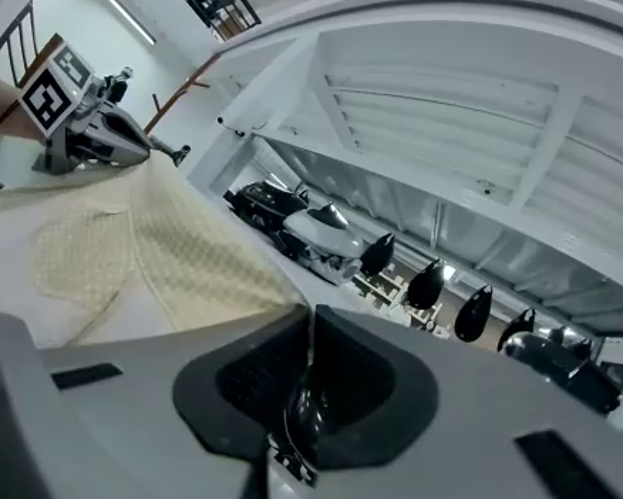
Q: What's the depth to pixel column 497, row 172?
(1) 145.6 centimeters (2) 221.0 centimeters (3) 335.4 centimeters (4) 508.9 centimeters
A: (1)
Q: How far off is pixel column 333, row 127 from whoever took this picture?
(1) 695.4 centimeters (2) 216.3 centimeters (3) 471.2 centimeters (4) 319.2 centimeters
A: (2)
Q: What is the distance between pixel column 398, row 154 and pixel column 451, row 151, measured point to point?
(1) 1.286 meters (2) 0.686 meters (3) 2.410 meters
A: (2)
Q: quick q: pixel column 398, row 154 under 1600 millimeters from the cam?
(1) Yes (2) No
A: (2)
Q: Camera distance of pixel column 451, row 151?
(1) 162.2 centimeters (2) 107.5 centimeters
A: (1)
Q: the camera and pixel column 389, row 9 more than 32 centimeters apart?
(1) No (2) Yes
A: (2)
